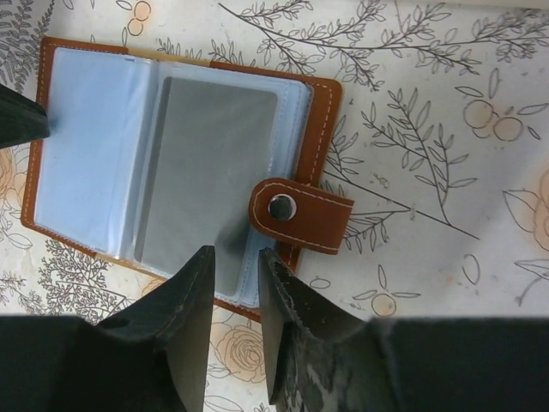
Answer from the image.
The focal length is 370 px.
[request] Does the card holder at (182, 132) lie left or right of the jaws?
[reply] left
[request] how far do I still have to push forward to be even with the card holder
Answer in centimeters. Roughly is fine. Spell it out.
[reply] four centimetres
